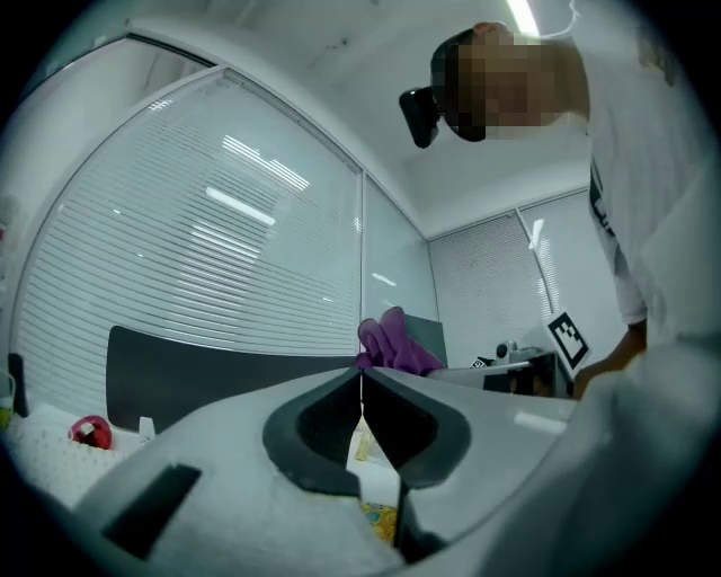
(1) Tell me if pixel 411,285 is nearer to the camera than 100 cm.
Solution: no
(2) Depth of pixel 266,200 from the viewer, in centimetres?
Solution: 58.8 cm.
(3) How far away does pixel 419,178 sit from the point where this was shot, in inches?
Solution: About 99.6 in from the camera.
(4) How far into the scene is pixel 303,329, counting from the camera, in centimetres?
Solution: The camera is 59.4 cm from pixel 303,329.
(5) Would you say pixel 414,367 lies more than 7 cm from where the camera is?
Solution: yes
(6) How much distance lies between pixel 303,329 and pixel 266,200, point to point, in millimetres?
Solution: Approximately 533 mm.
